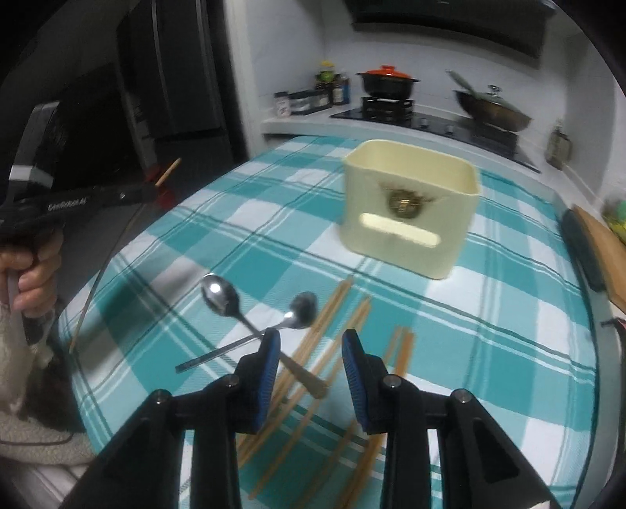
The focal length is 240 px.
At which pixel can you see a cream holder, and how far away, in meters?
(411, 204), 0.227 meters

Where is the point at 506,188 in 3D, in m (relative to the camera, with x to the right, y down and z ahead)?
(0.518, -0.214, 0.444)

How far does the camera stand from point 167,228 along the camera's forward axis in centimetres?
41.4

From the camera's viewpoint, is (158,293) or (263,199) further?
(263,199)

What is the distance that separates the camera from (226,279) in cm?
30.6

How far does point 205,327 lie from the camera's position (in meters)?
0.255

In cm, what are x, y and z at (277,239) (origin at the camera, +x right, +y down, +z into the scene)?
(-4.8, -4.6, 35.4)

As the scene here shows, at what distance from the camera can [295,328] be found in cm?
24.8

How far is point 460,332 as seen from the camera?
0.221m

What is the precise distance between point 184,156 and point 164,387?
1286 millimetres

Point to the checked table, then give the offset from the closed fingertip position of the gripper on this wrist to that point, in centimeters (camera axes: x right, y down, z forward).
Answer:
(489, 333), offset (20.7, 3.6, 8.4)

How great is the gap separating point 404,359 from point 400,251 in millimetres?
131

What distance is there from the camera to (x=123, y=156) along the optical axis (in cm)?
295.8

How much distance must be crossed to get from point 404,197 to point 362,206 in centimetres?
5.4

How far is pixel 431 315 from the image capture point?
0.242m

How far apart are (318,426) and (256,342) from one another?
10.8cm

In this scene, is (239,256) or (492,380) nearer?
(492,380)

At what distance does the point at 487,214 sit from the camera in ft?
1.209

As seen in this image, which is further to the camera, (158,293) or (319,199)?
(319,199)
